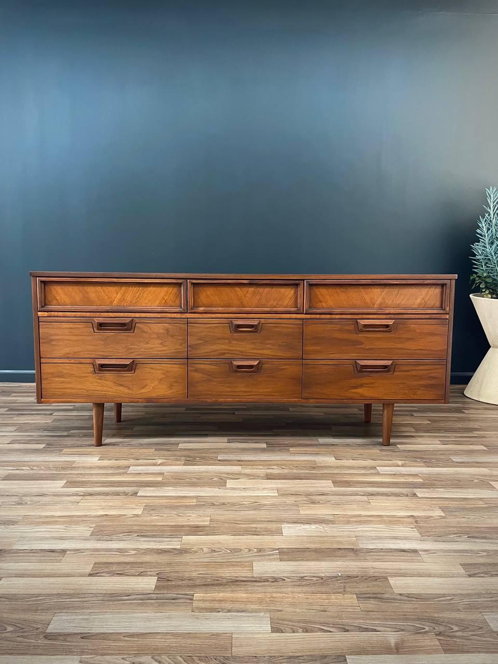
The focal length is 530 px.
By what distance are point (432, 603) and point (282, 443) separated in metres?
1.06

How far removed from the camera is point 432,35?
9.58 ft

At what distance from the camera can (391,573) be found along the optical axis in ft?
4.01

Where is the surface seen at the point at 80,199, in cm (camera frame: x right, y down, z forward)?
(-95, -74, 299)

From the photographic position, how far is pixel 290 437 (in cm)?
221

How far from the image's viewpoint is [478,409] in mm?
2645

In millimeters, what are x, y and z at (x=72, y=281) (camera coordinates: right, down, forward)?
(-646, -186, 1957)

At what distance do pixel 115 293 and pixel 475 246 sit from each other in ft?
6.32

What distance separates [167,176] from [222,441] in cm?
159

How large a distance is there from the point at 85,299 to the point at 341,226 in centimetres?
160

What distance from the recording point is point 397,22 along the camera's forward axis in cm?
291

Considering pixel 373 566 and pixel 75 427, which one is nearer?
pixel 373 566

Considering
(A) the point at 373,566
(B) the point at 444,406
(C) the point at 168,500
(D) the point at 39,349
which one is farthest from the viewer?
(B) the point at 444,406

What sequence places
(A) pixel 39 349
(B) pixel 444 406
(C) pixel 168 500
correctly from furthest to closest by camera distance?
(B) pixel 444 406 → (A) pixel 39 349 → (C) pixel 168 500

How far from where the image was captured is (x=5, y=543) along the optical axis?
1340mm

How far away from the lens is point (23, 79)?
9.62ft

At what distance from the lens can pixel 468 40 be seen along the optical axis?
9.61ft

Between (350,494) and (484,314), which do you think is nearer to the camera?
(350,494)

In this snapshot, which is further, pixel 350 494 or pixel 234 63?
pixel 234 63

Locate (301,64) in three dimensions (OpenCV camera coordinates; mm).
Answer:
(287, -1455, 2902)

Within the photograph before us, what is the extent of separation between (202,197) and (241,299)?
47.2 inches

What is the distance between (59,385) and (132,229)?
50.0 inches

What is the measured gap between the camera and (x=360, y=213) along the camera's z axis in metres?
3.01
